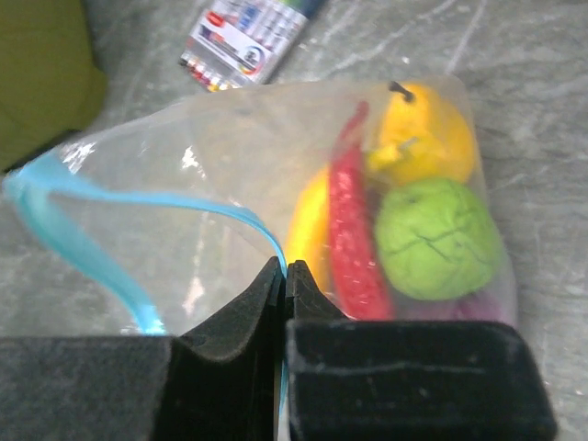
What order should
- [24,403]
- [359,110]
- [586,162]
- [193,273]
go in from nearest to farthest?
[24,403]
[586,162]
[359,110]
[193,273]

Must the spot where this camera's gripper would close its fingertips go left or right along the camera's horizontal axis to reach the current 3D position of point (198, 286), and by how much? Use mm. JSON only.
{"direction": "left", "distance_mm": 85}

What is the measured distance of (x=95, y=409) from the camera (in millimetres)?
32

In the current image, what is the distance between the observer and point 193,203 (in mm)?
378

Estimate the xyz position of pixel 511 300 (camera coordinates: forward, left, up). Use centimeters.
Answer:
(25.1, -13.9, -5.2)

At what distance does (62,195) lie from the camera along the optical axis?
45.4cm

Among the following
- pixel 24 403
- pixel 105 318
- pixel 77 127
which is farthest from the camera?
pixel 77 127

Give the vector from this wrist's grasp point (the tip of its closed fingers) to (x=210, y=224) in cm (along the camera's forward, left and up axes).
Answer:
(22.1, 7.4, 1.4)

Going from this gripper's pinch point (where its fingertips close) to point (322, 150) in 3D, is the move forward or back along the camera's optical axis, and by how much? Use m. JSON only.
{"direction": "forward", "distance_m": 0.172}

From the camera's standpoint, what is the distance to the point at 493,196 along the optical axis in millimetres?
273

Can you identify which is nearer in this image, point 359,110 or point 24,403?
point 24,403

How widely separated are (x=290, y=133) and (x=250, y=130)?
4.1cm

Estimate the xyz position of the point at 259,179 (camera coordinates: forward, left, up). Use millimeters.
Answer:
(347, 30, 35)

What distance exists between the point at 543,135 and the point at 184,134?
0.301 m

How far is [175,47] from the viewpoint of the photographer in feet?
1.334

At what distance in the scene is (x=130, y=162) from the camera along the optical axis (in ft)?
1.354

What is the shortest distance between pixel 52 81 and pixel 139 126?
0.086 m

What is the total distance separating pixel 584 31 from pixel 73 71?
1.430ft

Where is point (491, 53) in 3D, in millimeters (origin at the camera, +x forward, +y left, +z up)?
(282, -143, 121)

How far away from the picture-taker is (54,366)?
3.4cm

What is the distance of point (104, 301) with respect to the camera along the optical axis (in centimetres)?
41.5

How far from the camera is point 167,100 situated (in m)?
0.404

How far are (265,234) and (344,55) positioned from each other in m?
0.164

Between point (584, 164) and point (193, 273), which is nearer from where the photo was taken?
point (584, 164)

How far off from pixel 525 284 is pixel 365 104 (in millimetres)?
173

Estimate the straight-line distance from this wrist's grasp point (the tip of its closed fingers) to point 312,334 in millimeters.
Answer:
115

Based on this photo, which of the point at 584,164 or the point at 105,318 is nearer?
the point at 584,164
